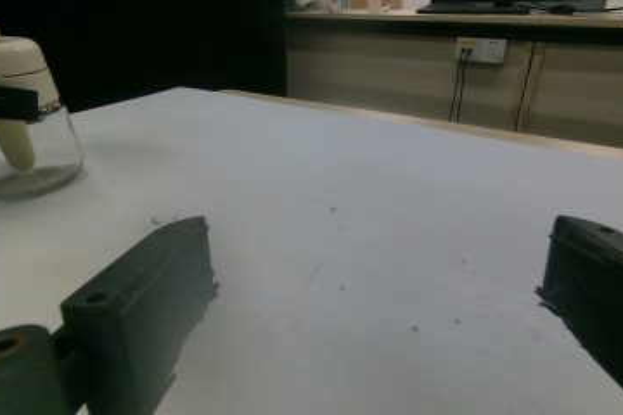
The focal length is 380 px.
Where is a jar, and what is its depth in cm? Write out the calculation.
Pixel: (14, 66)
Edge pixels: (30, 40), (30, 194)
Size in the image = 194 - 40 = 154 px
True size ~ 11.9 cm
Distance = focal length * true size / size in the image = 380 * 11.9 / 154 = 29.4 cm
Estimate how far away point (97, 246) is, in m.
0.248
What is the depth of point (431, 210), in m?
0.284
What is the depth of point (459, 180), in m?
0.329
